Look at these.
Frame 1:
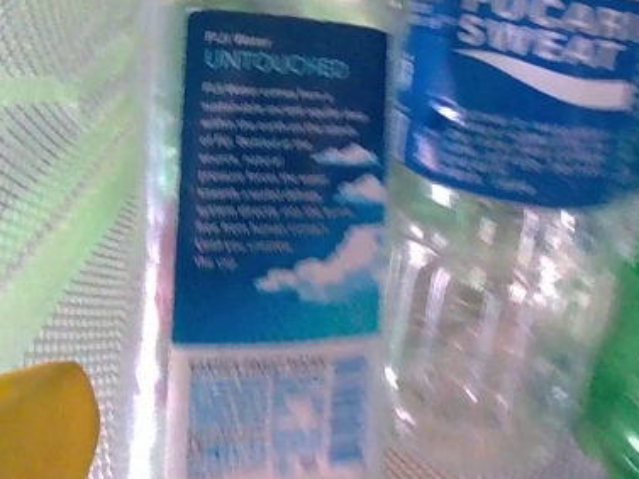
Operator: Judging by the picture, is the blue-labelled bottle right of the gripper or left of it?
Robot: right
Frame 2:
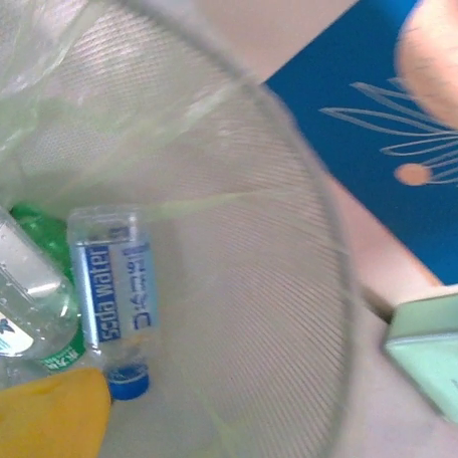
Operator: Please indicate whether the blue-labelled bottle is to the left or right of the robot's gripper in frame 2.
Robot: left
